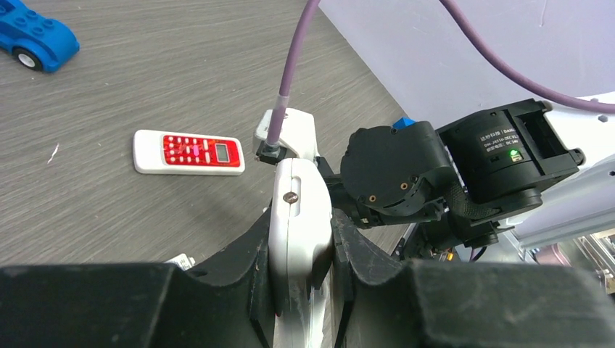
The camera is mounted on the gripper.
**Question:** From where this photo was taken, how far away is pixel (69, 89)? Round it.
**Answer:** 0.36 meters.

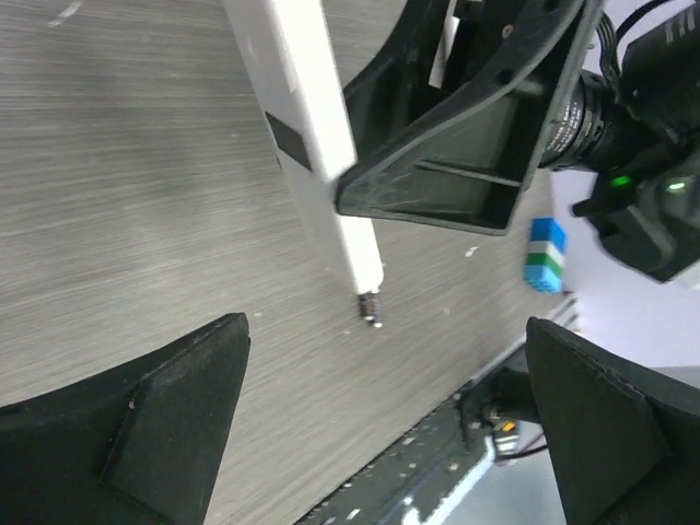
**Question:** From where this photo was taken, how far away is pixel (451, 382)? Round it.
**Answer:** 0.54 meters.

